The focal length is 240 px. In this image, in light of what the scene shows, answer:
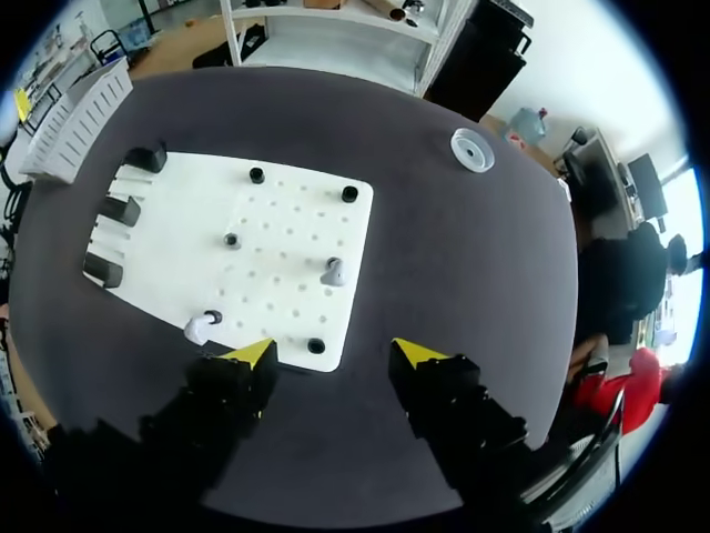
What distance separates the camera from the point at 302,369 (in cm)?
16.5

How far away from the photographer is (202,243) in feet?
0.555

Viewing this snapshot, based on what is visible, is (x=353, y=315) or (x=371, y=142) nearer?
(x=353, y=315)

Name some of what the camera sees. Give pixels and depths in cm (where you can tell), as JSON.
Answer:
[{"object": "small white ring", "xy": [472, 147]}, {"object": "black peg", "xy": [315, 347], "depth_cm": 15.7}]

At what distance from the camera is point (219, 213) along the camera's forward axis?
6.94 inches

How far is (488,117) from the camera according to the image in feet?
4.408

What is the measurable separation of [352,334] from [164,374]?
0.564 ft

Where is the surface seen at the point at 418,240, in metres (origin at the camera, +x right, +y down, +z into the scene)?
(0.069, -0.017, 0.201)

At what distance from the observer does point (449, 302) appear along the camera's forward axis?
7.60 inches

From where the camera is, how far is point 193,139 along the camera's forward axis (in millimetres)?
194

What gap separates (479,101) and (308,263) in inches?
60.64

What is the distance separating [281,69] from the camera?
23.3cm

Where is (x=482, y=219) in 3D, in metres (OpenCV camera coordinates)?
(0.152, -0.043, 0.219)

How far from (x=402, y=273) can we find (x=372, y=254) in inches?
1.18

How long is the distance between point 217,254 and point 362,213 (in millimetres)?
123

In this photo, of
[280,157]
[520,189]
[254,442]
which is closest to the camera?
[254,442]

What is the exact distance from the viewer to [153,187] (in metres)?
0.172

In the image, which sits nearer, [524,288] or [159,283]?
[159,283]
